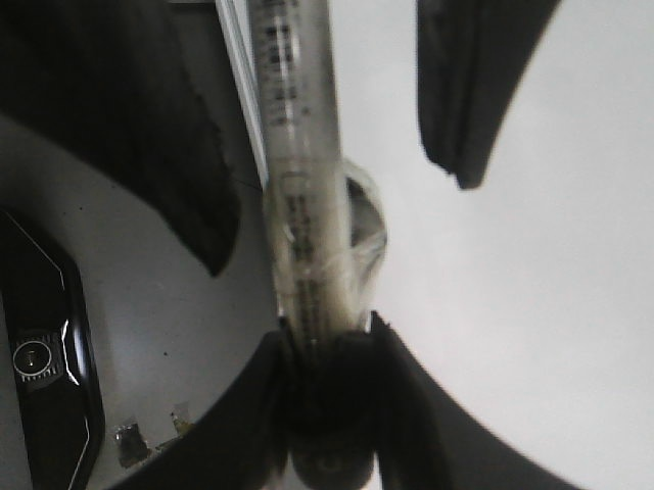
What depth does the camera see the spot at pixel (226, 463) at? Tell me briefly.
6.6cm from the camera.

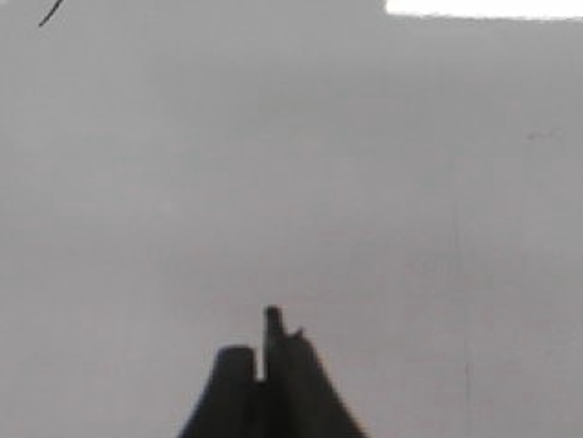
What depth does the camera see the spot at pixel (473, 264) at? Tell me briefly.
34.1cm from the camera.

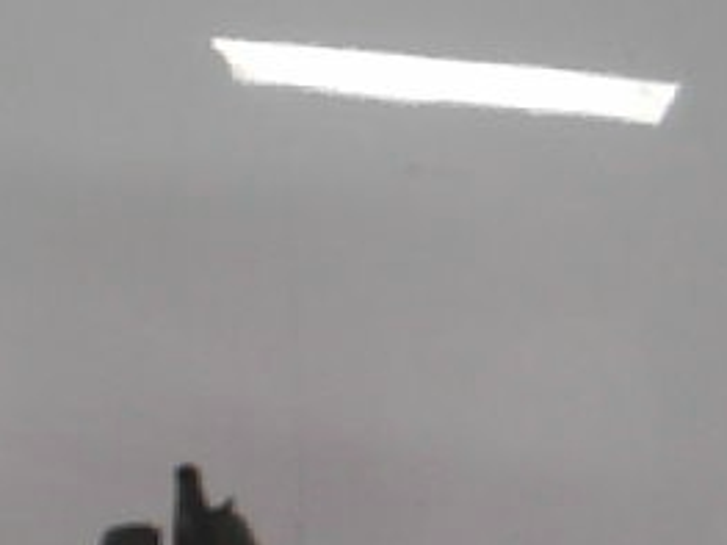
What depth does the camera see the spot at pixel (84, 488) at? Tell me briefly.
31.8cm from the camera.

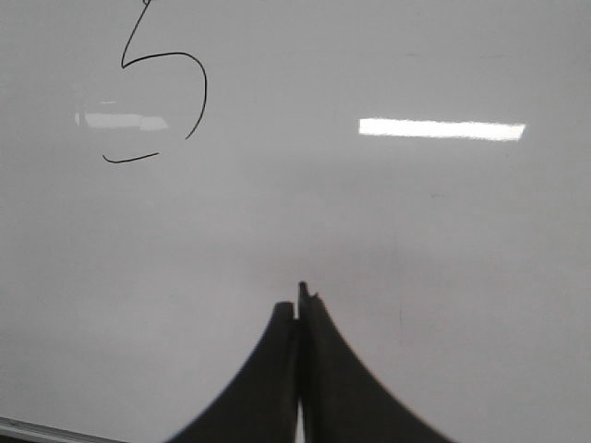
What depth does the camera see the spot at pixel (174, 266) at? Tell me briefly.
37.8cm from the camera.

